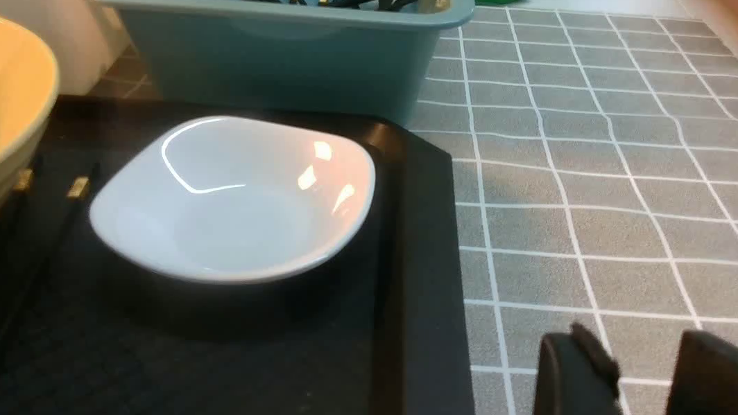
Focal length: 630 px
true distance the surface at <1, 118> to the surface at <29, 329> = 4 in
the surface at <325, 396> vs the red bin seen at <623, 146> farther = Not in frame
the surface at <624, 66> farther than the grey table seen at <634, 159> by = 5 in
